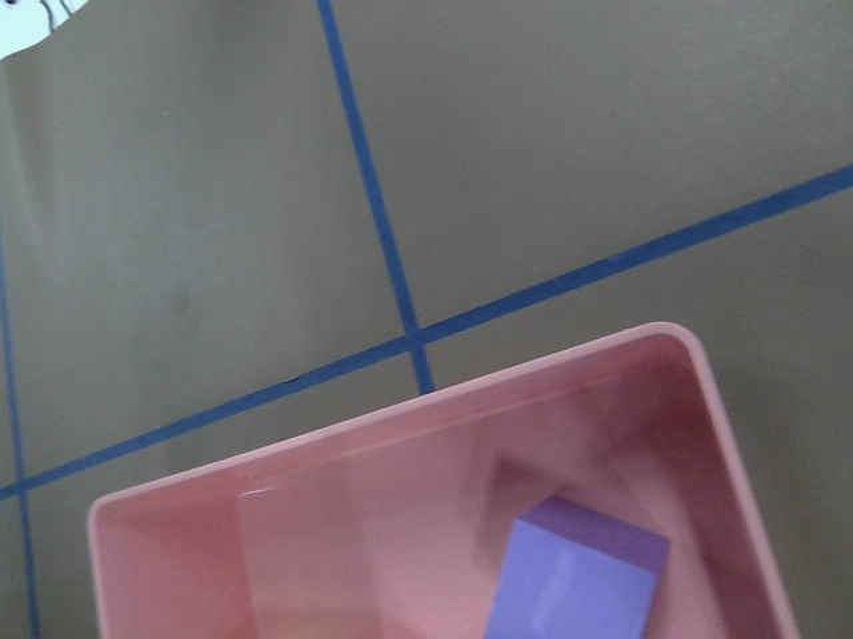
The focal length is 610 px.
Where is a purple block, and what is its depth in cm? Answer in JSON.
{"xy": [573, 581], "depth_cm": 26.1}
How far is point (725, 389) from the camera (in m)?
0.300
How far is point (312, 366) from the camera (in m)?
0.412
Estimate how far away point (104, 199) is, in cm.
52.2
